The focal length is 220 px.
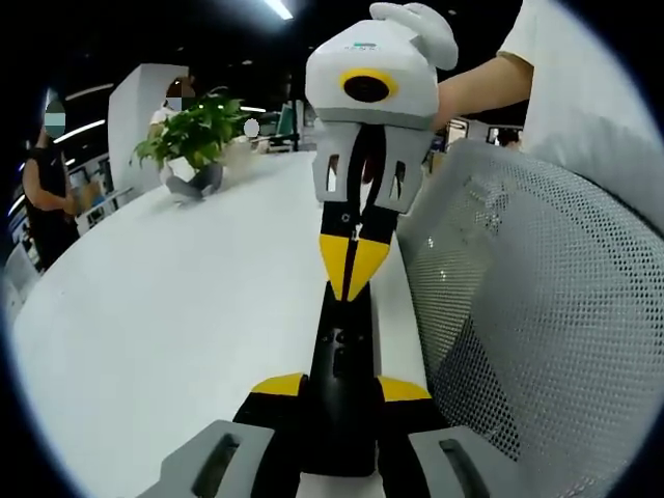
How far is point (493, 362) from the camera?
117 mm

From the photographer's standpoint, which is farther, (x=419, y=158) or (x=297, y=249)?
(x=297, y=249)

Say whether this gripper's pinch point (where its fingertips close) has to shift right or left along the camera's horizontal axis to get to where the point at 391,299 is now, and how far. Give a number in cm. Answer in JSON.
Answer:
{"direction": "right", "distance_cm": 4.6}

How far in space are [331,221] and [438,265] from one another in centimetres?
11.9

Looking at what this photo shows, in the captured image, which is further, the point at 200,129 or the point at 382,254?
the point at 200,129

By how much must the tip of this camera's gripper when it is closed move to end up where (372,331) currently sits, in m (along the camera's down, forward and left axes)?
(-0.002, 0.037, -0.025)

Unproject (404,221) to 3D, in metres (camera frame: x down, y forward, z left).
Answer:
(-0.065, 0.298, -0.086)

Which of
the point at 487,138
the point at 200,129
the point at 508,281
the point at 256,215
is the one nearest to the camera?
the point at 508,281

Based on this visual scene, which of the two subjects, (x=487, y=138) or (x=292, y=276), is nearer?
(x=292, y=276)

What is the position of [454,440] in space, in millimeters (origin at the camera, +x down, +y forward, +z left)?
(56, 48, -36)

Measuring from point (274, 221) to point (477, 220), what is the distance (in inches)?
11.14

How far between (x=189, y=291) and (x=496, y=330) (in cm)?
28.3

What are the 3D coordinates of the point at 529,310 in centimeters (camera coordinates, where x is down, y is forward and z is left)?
(2.9, 10.4, -12.4)

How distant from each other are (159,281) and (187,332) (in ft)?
0.367

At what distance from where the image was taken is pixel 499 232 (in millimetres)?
148

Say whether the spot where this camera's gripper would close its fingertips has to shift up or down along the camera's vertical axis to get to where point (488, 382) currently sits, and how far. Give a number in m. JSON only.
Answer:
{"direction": "down", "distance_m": 0.029}

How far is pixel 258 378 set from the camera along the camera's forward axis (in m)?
0.126

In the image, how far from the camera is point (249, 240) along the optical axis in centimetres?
28.0

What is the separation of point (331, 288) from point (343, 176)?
9.5 centimetres

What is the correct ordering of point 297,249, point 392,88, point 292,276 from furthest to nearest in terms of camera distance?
1. point 297,249
2. point 292,276
3. point 392,88

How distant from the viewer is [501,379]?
0.343ft

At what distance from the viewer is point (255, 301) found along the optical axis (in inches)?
7.35

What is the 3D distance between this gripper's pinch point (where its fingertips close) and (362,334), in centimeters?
3.3

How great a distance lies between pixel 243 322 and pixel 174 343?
0.069m

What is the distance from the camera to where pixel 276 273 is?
0.726 feet

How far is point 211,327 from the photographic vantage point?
157 millimetres

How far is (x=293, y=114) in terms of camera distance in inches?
52.67
